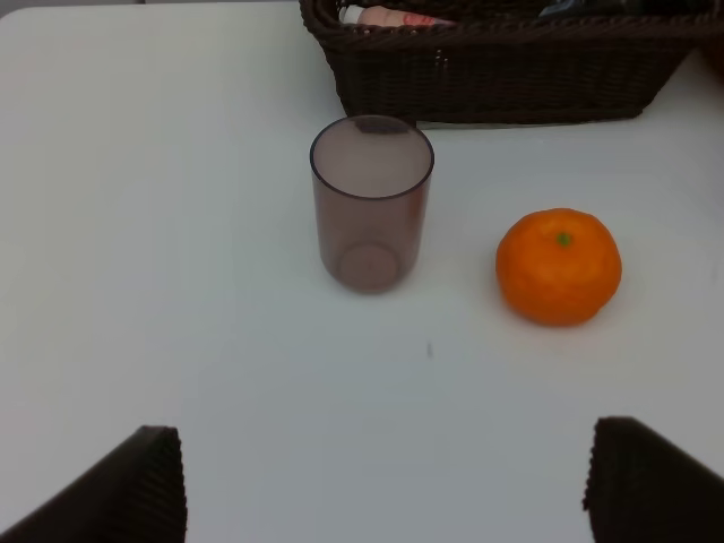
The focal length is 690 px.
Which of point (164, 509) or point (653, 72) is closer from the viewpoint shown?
point (164, 509)

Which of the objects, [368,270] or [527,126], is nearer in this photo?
[368,270]

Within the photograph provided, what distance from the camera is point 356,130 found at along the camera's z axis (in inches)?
15.94

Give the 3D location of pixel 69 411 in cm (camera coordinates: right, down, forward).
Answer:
(-16.4, 8.1, 39.2)

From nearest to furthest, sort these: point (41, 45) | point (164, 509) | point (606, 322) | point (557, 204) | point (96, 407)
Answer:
1. point (164, 509)
2. point (96, 407)
3. point (606, 322)
4. point (557, 204)
5. point (41, 45)

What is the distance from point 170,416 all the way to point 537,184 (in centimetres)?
30.2

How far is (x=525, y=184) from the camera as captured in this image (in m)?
0.506

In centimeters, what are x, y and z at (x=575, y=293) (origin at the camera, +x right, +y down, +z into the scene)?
(12.5, 1.5, 40.0)

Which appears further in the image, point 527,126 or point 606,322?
point 527,126

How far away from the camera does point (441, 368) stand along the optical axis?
414 millimetres

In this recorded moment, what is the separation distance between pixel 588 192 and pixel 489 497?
24.3 centimetres

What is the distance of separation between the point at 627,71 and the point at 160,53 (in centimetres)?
36.9

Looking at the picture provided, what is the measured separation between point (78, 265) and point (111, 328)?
0.185 ft

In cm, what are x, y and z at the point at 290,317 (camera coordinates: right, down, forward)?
(-4.4, 3.1, 43.3)

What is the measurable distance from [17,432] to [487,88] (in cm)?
37.7

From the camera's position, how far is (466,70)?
1.593 ft

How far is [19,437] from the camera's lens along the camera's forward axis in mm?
382

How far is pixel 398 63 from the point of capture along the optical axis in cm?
47.6

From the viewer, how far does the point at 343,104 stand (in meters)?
0.524

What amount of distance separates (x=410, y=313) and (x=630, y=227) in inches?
6.84

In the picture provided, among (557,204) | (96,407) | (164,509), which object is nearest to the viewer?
(164,509)

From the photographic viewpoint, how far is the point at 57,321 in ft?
1.397

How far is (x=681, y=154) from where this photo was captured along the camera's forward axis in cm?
52.8
